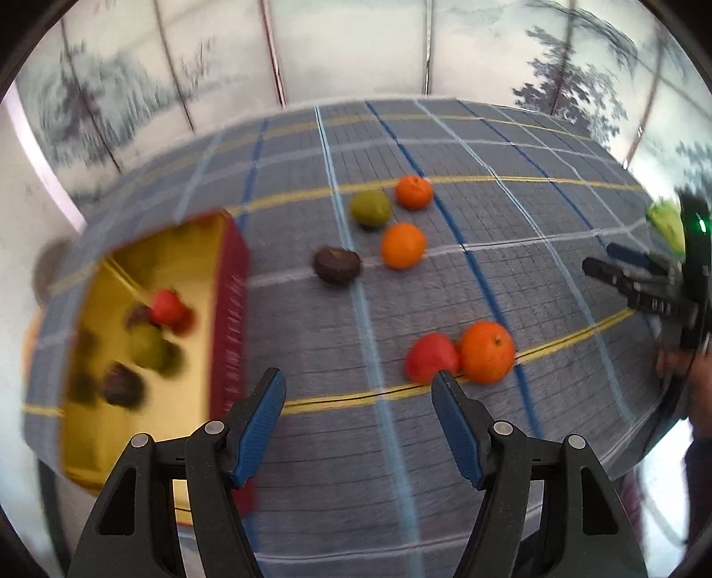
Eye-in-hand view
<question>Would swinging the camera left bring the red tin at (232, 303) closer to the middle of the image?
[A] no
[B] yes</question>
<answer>B</answer>
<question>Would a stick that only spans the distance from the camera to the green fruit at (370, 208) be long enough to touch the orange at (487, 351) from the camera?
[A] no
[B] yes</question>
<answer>B</answer>
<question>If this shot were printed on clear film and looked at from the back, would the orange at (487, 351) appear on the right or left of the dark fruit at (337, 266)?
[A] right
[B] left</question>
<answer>B</answer>
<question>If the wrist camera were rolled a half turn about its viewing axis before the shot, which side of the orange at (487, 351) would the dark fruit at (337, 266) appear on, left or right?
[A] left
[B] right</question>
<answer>B</answer>
